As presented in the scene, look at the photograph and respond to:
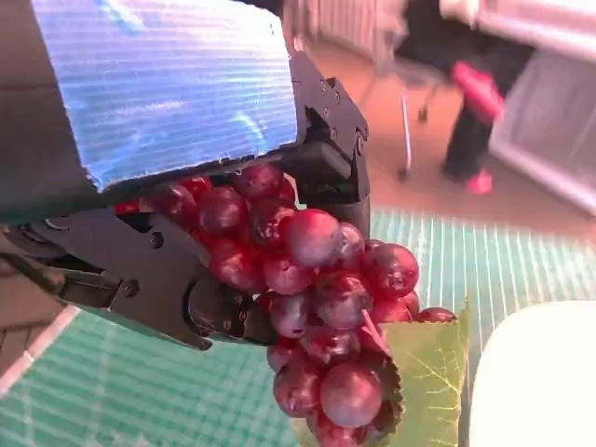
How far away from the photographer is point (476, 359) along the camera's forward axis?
0.858 feet

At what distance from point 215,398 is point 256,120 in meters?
0.23

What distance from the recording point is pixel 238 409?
0.776 ft

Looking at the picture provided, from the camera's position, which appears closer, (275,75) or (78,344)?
(275,75)

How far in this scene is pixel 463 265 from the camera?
1.096ft

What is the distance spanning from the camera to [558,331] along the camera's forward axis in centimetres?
21.9

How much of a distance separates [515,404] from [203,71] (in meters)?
0.25

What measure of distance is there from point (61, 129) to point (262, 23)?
4.1 centimetres

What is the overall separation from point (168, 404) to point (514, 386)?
217 millimetres

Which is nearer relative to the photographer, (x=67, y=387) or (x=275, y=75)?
(x=275, y=75)

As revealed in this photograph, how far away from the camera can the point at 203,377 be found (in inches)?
9.98

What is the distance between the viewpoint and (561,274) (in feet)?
1.06

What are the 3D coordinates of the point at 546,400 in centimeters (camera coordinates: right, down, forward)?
(15.2, 10.7, 22.0)

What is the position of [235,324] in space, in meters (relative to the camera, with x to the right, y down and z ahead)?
(-0.017, 0.027, 0.098)

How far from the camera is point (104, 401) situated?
24.2cm

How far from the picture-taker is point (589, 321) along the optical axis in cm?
21.9

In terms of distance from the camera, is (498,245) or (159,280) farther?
(498,245)
